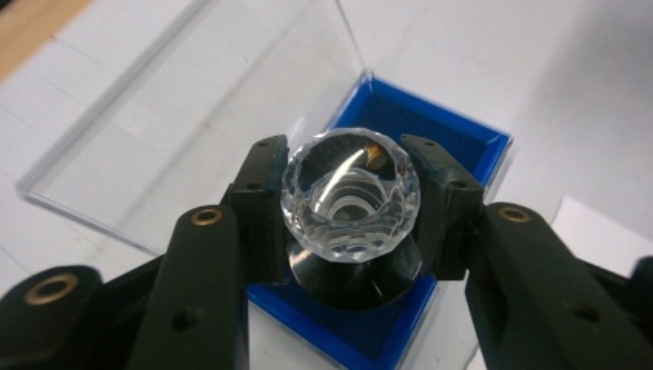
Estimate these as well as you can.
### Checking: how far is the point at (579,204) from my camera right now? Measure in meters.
0.166

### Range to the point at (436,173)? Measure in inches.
3.4

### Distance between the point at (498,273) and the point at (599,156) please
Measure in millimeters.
155

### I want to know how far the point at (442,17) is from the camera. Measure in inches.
8.6

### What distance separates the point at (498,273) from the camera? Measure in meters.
0.068

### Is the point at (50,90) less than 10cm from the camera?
no

